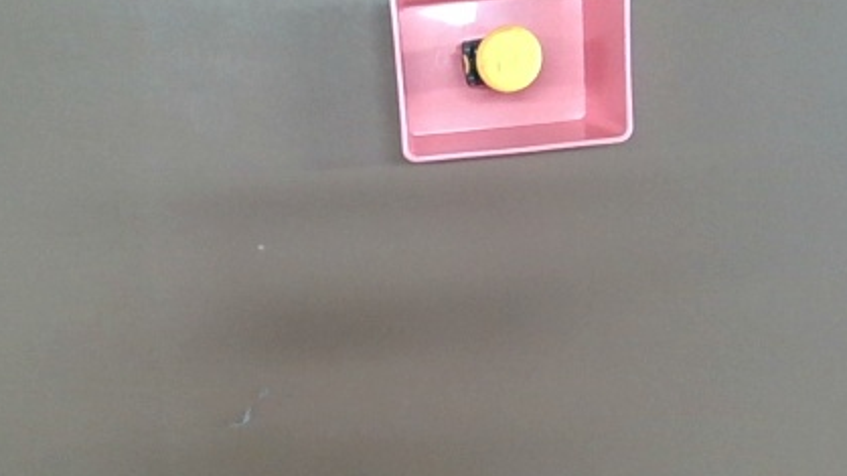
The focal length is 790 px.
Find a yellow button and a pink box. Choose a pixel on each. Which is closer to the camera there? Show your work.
Yellow button: pixel (511, 57), depth ≈ 46.9 cm
Pink box: pixel (574, 7), depth ≈ 53.7 cm
Depths: 46.9 < 53.7
Closer: yellow button
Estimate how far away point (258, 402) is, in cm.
60.5
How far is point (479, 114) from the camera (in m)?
0.555
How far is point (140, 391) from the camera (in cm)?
60.2
